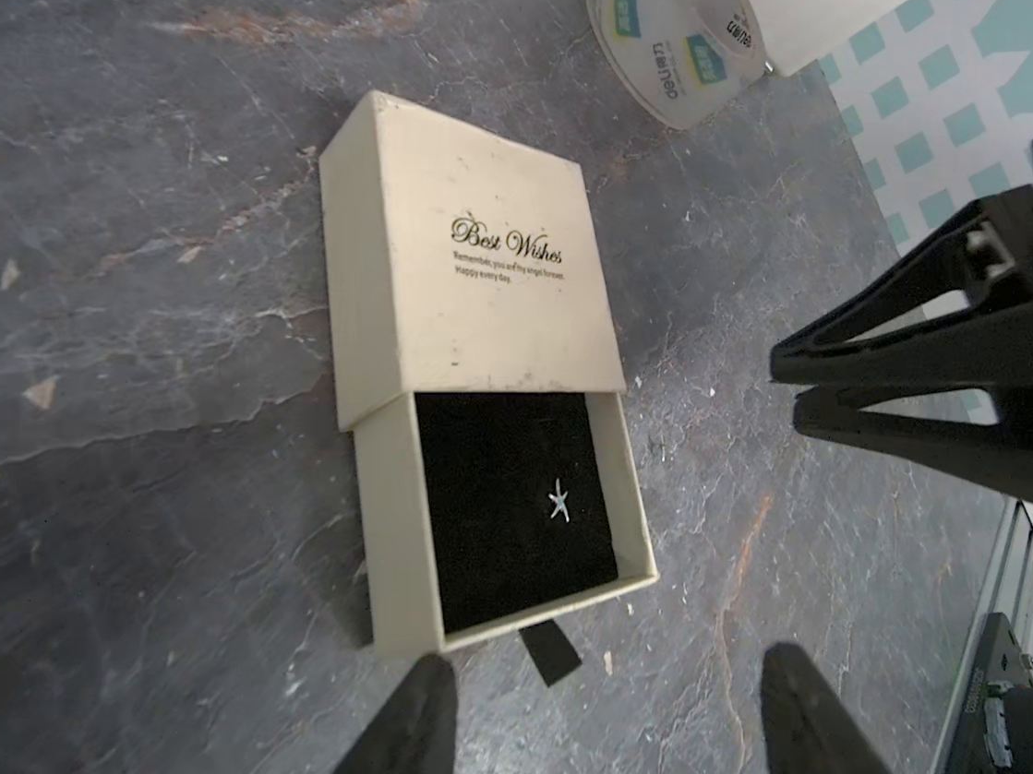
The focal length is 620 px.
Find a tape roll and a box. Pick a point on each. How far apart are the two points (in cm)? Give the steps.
Tape roll: at (675, 24), depth ≈ 31.4 cm
Box: at (478, 366), depth ≈ 16.0 cm
Difference in the image plane ≈ 17.0 cm
Depth difference = 31.4 − 16.0 = 15.4 cm
Straight-line distance = √(difference in the image plane² + depth difference²) = √(17.0² + 15.4²) = 22.9 cm
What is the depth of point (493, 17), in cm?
27.2
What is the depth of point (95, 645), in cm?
11.9
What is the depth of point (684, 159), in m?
0.358
